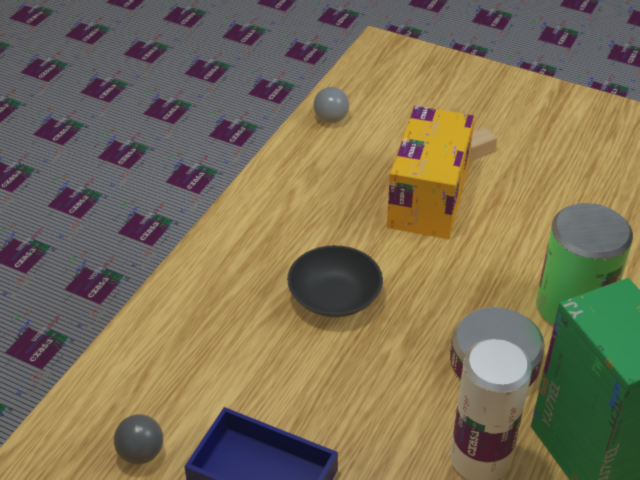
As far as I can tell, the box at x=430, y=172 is 109 cm from the camera.
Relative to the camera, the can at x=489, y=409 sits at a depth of 84 cm.
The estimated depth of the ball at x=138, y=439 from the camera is 90 cm.
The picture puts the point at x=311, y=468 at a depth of 92 cm.
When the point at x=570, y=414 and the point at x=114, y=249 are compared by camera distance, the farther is the point at x=114, y=249.
